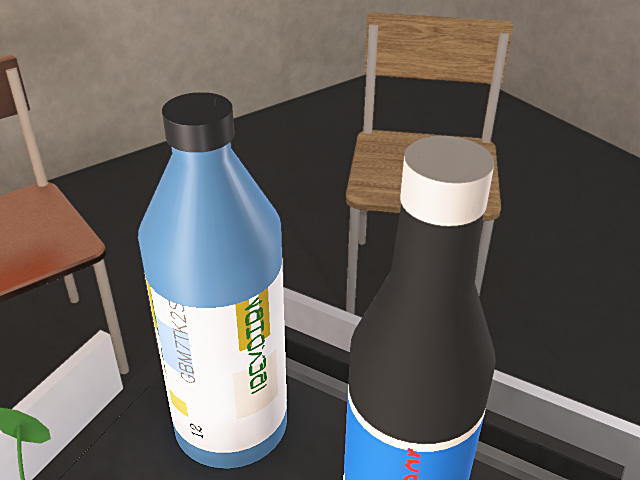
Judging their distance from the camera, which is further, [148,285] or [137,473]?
[137,473]

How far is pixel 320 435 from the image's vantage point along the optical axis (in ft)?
1.417

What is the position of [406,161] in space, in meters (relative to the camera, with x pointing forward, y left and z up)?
(0.241, -0.029, 0.026)

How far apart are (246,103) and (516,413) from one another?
98.75 inches

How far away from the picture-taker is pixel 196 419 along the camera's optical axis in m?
0.390

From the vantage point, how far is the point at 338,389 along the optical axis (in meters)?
0.503

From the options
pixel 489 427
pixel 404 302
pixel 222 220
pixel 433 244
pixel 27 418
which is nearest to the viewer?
pixel 433 244

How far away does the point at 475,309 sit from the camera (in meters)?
0.273

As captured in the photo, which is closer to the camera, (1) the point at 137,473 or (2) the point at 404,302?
(2) the point at 404,302

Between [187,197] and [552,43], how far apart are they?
3.263 m

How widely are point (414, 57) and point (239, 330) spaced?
1.946 m

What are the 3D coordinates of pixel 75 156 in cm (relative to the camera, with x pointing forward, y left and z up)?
(296.0, 100.3, 34.2)

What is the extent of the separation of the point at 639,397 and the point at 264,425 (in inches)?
77.26

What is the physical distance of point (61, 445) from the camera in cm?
113.1

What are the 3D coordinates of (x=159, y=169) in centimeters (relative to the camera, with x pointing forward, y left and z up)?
(301.0, 66.9, 29.4)

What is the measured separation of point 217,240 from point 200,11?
2848 millimetres

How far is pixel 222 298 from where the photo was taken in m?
0.333

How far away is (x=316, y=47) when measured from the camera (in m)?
3.444

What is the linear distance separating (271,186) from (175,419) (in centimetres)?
253.2

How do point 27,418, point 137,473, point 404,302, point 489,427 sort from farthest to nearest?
point 27,418 > point 489,427 > point 137,473 > point 404,302

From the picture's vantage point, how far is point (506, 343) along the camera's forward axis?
2.246 meters

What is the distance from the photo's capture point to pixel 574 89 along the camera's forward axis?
325.6cm
